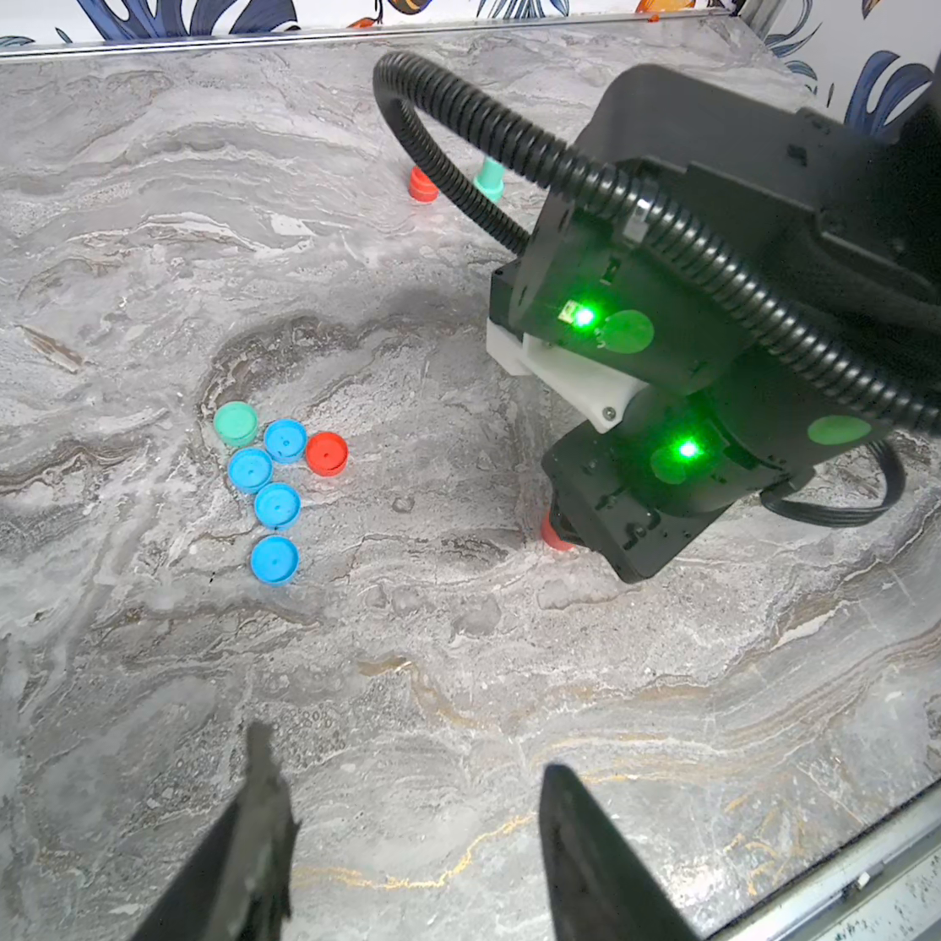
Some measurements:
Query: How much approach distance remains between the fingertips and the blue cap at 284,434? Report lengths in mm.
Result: approx. 264 millimeters
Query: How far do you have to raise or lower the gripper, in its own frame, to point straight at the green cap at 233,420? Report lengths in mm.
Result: down: 42 millimeters
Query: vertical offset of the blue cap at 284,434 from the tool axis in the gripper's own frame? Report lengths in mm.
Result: down: 49 millimeters
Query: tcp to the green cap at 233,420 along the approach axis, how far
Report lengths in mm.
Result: approx. 268 millimeters
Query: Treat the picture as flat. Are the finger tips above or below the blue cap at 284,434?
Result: below
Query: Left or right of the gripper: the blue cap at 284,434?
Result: left
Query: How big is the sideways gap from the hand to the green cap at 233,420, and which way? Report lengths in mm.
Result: left: 113 millimeters
